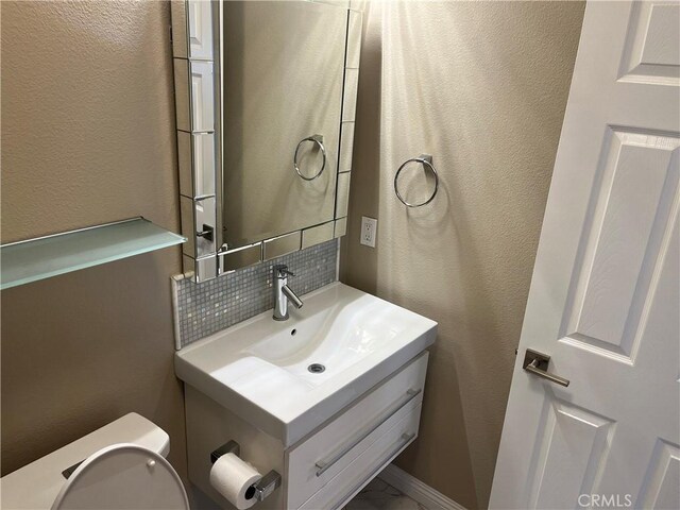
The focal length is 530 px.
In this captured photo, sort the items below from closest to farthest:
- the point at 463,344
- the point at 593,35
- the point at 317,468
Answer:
the point at 593,35
the point at 317,468
the point at 463,344

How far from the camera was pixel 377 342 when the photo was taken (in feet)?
5.90

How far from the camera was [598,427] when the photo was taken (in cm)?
149

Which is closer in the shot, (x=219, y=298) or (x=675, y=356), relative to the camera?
(x=675, y=356)

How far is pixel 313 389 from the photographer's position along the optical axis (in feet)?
4.78

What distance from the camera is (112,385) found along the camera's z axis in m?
1.43

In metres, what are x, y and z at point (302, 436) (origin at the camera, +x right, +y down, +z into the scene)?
(-0.10, 0.47, 1.40)

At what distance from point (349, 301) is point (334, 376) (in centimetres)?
49

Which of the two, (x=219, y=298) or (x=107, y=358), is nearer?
(x=107, y=358)

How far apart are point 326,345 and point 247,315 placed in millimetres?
300

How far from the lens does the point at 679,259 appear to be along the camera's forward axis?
1262mm

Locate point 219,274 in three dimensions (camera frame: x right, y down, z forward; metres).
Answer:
(-0.36, 0.06, 1.57)

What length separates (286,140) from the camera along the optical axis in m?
1.69

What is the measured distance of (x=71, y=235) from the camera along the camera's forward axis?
1242mm

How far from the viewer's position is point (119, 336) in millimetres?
1418

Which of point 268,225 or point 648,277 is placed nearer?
point 648,277

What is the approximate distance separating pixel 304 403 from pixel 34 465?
2.12ft

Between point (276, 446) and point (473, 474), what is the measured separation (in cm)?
92

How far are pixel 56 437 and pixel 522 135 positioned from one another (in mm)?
1498

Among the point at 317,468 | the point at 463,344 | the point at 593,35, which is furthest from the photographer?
the point at 463,344

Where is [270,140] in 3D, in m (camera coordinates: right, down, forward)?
(-0.21, -0.35, 1.63)

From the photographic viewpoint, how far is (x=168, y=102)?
4.45ft

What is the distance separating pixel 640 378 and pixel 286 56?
4.36ft
